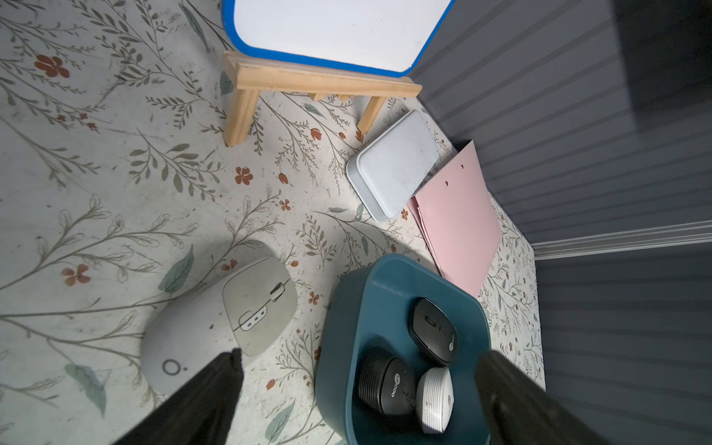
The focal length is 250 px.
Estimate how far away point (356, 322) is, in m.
0.20
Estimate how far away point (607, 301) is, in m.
0.66
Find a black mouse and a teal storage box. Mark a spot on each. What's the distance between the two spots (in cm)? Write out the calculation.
Black mouse: pixel (431, 328), depth ≈ 33.0 cm
Teal storage box: pixel (409, 280), depth ≈ 30.3 cm
Offset across the image ≈ 7.4 cm
Depth offset = 33.0 − 30.3 = 2.7 cm
Distance = √(offset across the image² + depth offset²) = √(7.4² + 2.7²) = 7.9 cm
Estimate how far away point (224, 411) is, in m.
0.09
